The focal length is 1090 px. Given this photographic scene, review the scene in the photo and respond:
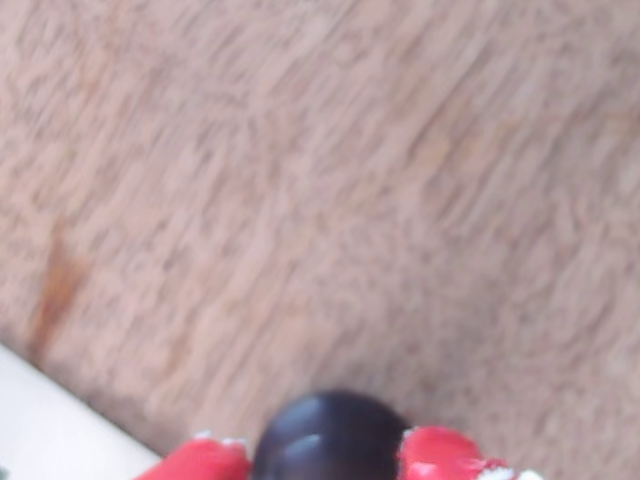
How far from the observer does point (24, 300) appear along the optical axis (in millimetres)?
136

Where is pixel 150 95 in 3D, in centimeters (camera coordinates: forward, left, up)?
(13.5, 2.1, 1.8)

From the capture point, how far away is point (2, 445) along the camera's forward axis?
0.448ft

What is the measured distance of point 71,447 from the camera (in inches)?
5.39

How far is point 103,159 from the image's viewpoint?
0.443 ft

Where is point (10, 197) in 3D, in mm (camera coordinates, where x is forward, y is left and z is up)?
(135, 40, 6)

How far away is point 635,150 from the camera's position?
0.454 ft

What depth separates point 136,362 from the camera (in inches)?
5.40

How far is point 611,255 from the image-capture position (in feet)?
0.456

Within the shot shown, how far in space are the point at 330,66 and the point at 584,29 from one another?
3.4 cm

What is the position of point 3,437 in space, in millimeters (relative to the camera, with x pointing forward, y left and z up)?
(137, 42, -26)

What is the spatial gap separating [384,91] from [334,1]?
0.013 meters

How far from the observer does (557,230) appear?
0.139 meters

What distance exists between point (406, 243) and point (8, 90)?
0.055m

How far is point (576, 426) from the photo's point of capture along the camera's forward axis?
141 mm

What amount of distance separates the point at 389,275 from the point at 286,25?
3.4cm

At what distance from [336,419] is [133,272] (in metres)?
0.032
